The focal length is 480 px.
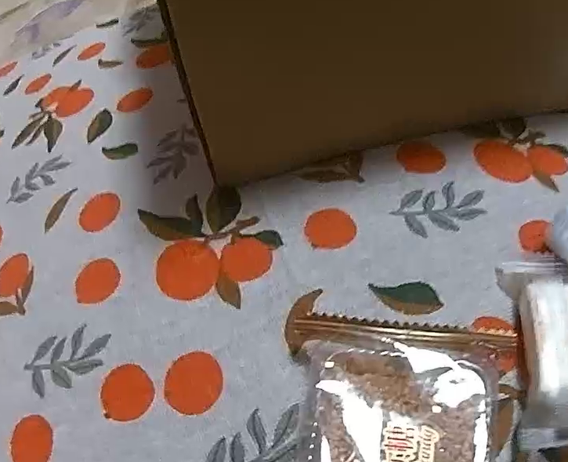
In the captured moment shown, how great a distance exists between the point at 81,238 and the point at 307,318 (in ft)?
0.353

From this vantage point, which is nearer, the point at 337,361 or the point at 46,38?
the point at 337,361

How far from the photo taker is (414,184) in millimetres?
187

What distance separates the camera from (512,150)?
19.5 cm

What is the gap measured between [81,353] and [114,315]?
1.9 cm

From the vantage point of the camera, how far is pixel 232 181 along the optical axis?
0.192 meters

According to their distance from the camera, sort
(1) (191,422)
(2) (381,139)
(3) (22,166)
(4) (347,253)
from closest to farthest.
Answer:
(1) (191,422) < (4) (347,253) < (2) (381,139) < (3) (22,166)

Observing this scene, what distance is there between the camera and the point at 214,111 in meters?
0.162

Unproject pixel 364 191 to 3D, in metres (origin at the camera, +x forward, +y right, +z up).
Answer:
(0.187, 0.031, 0.016)

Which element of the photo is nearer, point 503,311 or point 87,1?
point 503,311

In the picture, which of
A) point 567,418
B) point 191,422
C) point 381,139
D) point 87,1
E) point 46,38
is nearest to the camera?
point 567,418

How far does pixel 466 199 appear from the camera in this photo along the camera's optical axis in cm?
18.0

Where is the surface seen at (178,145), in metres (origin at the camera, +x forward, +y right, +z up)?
(0.219, -0.049, 0.041)

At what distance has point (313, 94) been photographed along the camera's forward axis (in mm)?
168

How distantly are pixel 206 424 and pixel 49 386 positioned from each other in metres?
0.064

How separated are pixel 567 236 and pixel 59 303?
0.622 feet

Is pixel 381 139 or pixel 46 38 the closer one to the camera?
pixel 381 139

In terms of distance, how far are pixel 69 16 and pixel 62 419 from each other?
0.420 meters

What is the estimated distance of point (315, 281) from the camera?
16.5 centimetres

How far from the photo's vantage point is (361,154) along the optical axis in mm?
200

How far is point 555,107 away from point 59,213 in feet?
0.779

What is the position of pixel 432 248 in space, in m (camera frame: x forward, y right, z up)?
(0.167, 0.053, -0.005)

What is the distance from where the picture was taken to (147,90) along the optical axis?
25.3 cm
